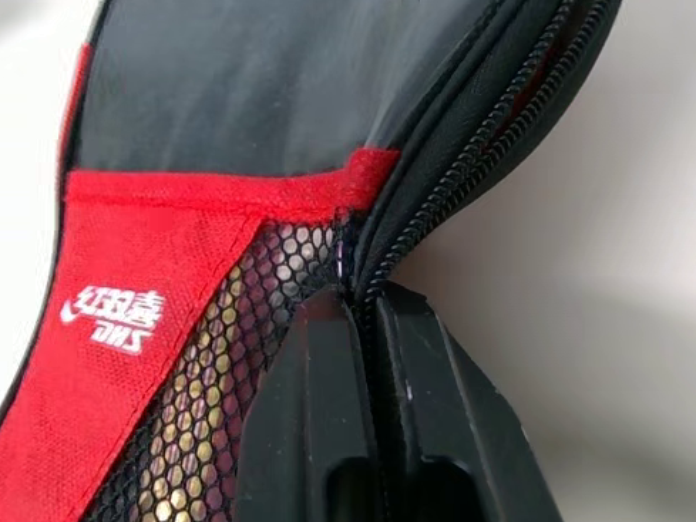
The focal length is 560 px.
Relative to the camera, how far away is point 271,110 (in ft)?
0.471

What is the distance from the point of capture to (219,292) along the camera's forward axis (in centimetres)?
12.5

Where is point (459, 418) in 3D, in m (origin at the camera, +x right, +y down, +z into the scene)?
(0.013, 0.018, 0.066)

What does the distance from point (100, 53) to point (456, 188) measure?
0.171 meters

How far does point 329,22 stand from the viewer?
142 mm

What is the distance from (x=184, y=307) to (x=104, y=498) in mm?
47

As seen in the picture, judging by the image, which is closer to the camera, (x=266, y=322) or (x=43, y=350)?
(x=266, y=322)

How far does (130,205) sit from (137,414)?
6.5 cm

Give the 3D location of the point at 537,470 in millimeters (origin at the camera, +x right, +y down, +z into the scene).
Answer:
(21, 23, 64)

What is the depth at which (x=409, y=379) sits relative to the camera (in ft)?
0.227

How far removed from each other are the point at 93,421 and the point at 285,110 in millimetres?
91

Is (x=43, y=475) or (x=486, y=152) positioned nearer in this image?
(x=486, y=152)

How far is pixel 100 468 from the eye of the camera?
12.6 centimetres

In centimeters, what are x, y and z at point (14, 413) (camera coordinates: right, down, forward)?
(-9.8, 4.5, 15.8)

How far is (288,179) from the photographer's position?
0.122 meters

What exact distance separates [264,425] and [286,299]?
4.8 cm

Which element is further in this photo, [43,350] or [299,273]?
[43,350]

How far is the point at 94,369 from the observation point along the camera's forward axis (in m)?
0.140

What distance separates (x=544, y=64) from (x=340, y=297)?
0.151 ft

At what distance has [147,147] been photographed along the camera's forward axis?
171 millimetres

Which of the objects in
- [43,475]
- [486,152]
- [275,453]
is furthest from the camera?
[43,475]

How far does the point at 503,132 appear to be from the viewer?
8.8 cm

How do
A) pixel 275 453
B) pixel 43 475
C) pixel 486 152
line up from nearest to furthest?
pixel 275 453 → pixel 486 152 → pixel 43 475
